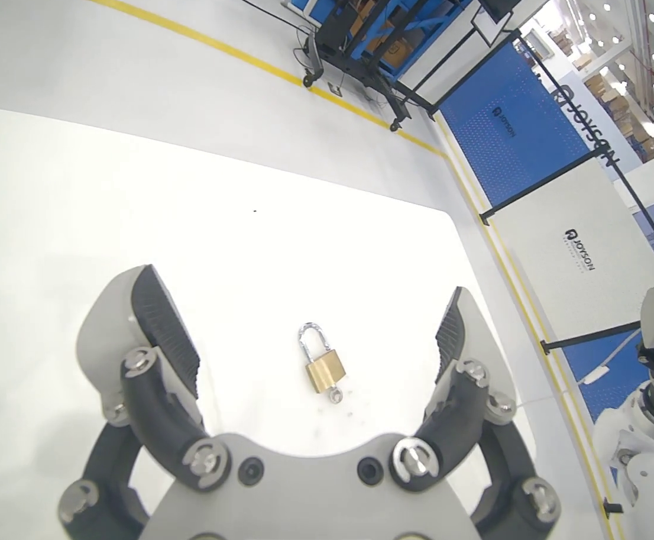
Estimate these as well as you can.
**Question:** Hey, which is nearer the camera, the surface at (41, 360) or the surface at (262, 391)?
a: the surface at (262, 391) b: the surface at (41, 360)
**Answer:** b

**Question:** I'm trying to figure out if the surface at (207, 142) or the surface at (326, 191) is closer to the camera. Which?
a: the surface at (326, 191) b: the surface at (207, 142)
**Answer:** a

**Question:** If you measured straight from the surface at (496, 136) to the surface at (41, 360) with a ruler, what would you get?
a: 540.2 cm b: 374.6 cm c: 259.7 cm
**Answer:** b

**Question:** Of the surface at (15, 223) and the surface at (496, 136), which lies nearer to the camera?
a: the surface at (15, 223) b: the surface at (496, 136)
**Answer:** a

